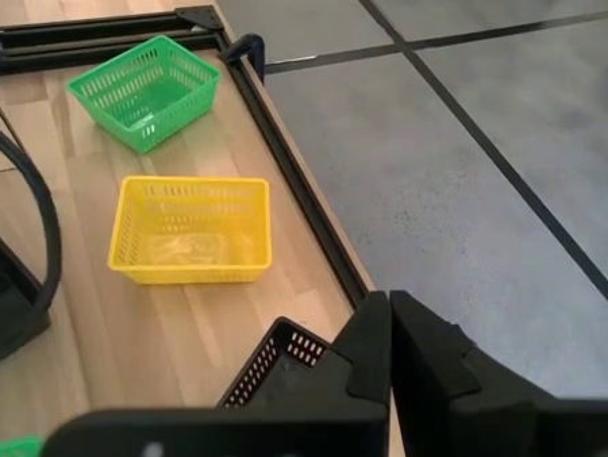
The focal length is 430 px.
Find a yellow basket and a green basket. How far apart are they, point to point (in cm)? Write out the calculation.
Yellow basket: pixel (191, 237), depth ≈ 49.5 cm
Green basket: pixel (149, 89), depth ≈ 59.9 cm
Difference across the image ≈ 22.7 cm
Depth difference = 59.9 − 49.5 = 10.4 cm
Straight-line distance = √(difference across the image² + depth difference²) = √(22.7² + 10.4²) = 25.0 cm
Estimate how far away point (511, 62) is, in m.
2.251
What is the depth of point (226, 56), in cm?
63.2
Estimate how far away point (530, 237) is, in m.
1.644
